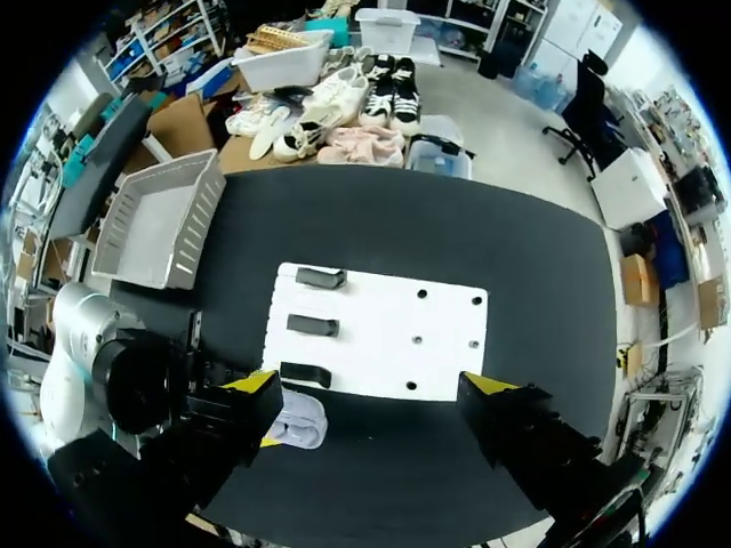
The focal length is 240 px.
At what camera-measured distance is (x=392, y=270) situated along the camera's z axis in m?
0.33

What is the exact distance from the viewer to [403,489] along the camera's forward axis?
0.26 metres

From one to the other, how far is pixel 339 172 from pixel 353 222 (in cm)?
10.1

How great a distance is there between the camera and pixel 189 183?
36.7cm

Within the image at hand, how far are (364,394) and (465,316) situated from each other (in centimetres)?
16.9

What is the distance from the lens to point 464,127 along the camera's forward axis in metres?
1.40

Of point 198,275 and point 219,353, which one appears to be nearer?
point 219,353

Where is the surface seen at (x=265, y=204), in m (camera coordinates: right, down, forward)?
(-0.175, -0.136, 0.358)

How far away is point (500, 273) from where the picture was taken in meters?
0.33

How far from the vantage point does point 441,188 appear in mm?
366

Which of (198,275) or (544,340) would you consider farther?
(198,275)

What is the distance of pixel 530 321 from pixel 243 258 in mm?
459

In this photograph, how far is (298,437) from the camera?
0.13 m

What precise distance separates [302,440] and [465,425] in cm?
25.5

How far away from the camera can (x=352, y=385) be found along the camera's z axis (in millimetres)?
290

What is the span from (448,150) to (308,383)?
1183mm

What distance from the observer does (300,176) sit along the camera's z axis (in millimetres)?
371

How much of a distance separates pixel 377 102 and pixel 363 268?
26.74 inches

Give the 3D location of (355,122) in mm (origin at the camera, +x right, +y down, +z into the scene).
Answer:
(-51, -568, 694)

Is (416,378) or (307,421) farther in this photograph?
(416,378)

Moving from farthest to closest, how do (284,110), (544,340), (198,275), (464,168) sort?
1. (464,168)
2. (284,110)
3. (198,275)
4. (544,340)

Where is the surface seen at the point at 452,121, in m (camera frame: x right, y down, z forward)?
(0.581, -1.170, 1.342)

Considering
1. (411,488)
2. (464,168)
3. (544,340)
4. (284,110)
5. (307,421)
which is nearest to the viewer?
(307,421)
